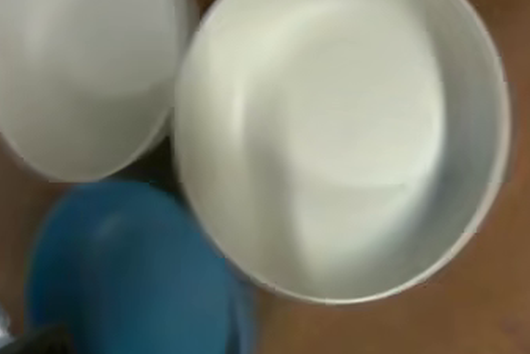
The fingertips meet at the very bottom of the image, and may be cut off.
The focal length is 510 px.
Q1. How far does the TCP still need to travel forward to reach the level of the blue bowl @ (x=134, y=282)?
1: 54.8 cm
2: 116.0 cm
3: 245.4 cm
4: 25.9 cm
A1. 4

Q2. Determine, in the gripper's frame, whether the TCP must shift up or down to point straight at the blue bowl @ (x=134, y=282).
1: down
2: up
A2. 1

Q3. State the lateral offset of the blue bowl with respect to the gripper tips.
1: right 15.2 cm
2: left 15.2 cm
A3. 2

